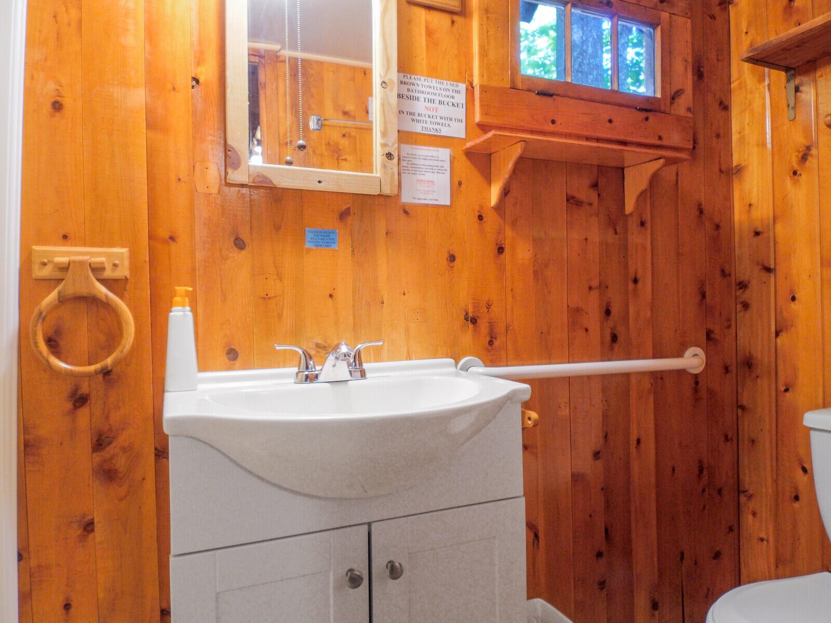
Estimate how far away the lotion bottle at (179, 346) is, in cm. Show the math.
Edges: (181, 287), (181, 391)
Actual span ≈ 19.9 cm
Span in the image = 391 - 287 = 104 px
Focal length ≈ 530 px
Depth = focal length * actual span / span in the image = 530 * 19.9 / 104 = 101.4 cm
